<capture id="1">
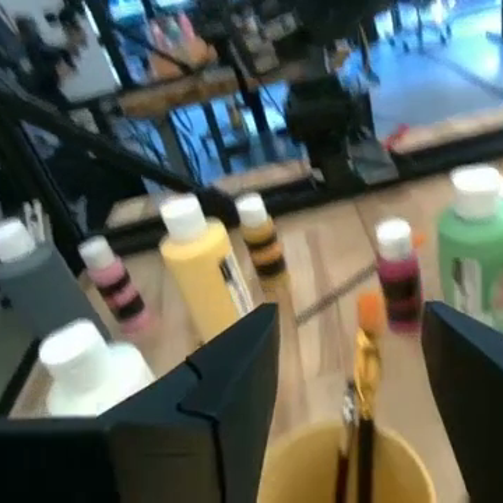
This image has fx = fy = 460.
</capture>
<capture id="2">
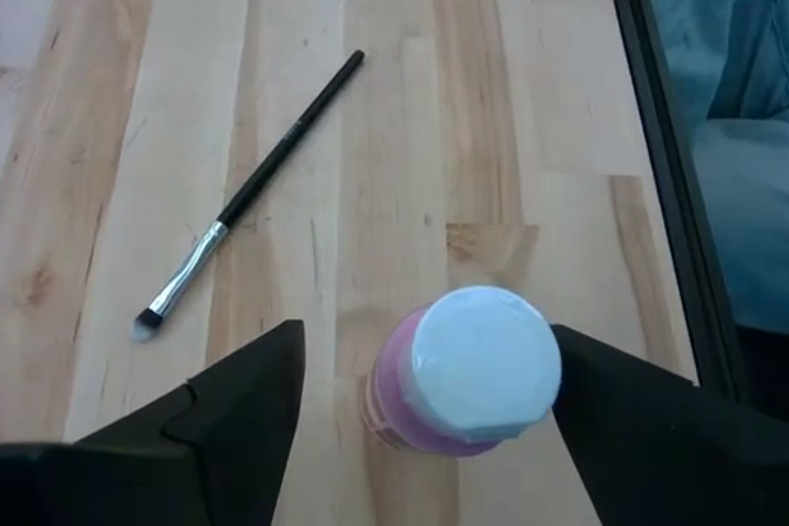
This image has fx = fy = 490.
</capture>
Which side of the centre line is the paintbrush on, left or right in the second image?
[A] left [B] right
[A]

